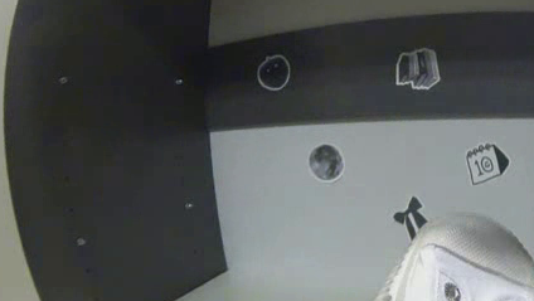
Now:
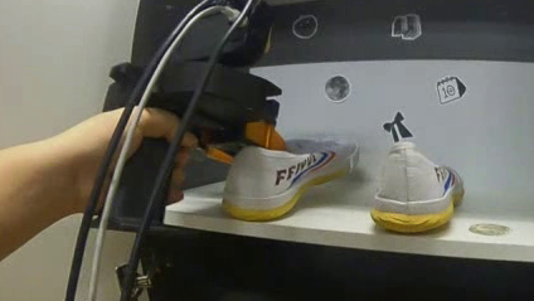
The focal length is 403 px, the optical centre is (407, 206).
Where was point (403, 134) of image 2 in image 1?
[421, 225]
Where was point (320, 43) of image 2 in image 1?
[296, 96]
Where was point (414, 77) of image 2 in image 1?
[434, 145]
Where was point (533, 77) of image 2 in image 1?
out of view
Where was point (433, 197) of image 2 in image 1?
out of view
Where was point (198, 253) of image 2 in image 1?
out of view
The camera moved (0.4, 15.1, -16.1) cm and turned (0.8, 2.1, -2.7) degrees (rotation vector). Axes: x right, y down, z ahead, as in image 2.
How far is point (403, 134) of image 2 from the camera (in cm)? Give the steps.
Same point in image 1: (421, 225)
Lens distortion: too large to triangulate
Depth ≈ 58.0 cm
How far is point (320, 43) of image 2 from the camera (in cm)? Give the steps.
Same point in image 1: (296, 96)
Lens distortion: too large to triangulate
Depth ≈ 56.9 cm
